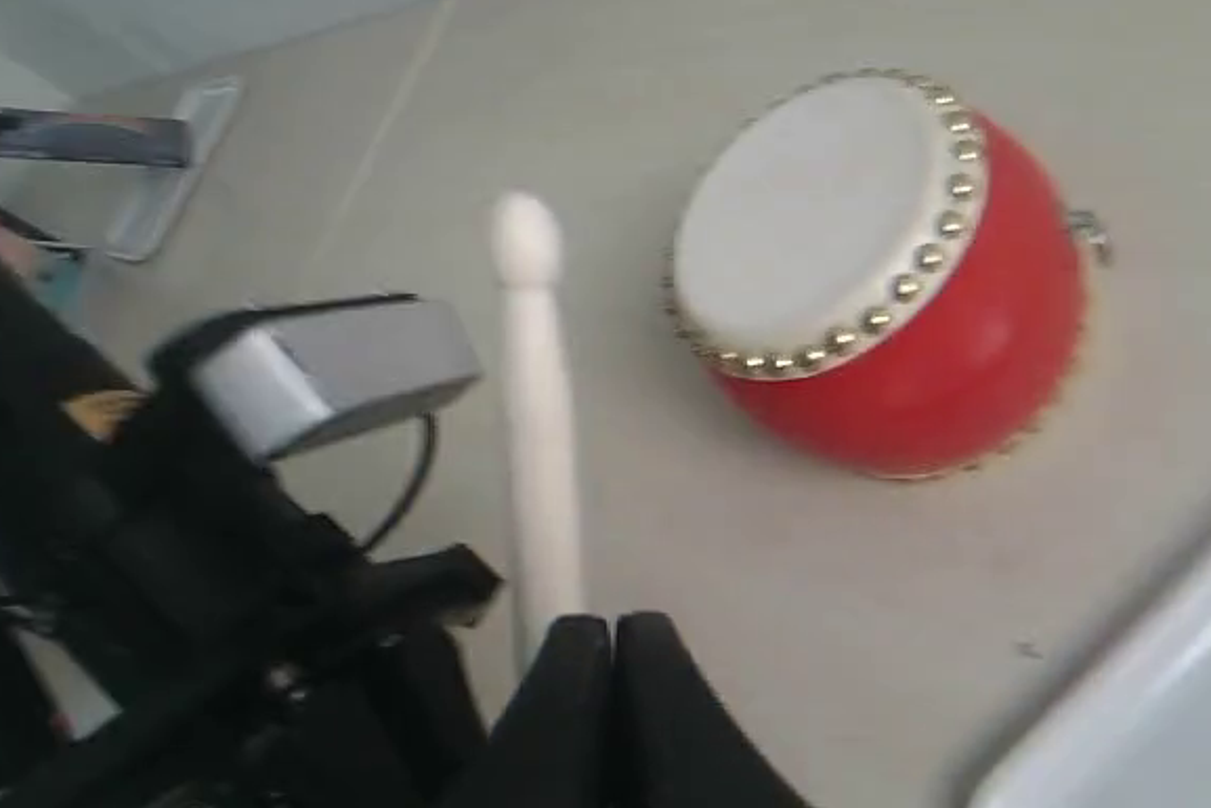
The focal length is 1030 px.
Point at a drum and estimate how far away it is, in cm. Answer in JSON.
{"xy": [874, 282], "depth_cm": 31.1}
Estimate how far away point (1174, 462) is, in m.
0.335
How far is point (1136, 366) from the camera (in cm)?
35.9
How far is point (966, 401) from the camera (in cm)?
33.3
